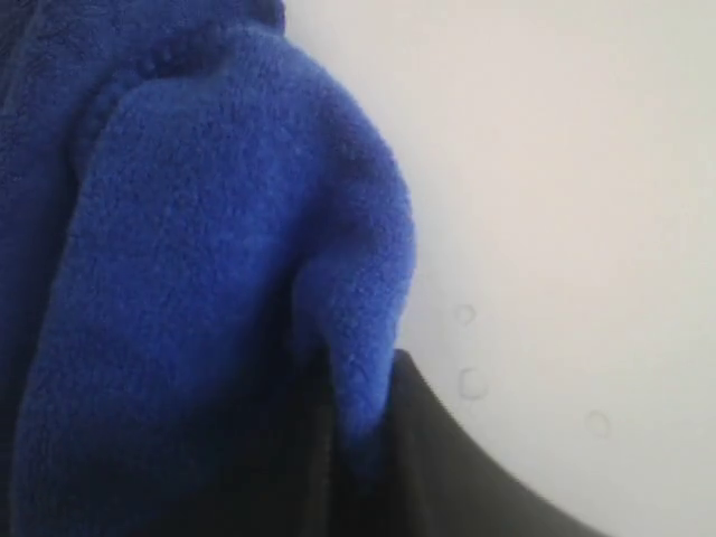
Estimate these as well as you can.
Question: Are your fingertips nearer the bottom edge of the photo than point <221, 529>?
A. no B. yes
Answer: A

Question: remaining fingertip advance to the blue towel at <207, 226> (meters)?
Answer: 0.006 meters

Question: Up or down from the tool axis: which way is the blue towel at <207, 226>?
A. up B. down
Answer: A

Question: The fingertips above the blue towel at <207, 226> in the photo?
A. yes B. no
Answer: B

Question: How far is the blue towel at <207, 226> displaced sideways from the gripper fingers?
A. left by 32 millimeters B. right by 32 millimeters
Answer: A

